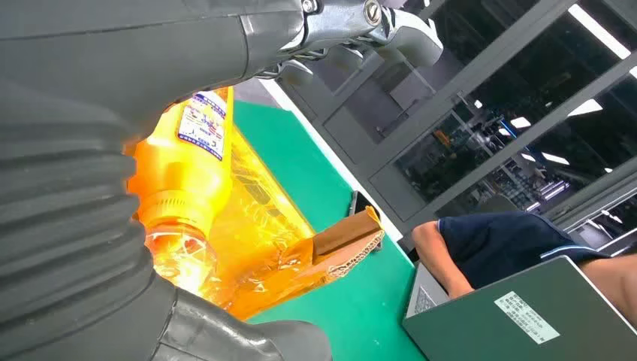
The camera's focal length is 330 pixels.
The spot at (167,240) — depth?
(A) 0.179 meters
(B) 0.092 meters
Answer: A
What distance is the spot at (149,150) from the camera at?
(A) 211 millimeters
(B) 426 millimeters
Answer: A
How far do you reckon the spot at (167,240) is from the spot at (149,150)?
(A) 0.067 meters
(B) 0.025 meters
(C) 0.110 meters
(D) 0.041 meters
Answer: A
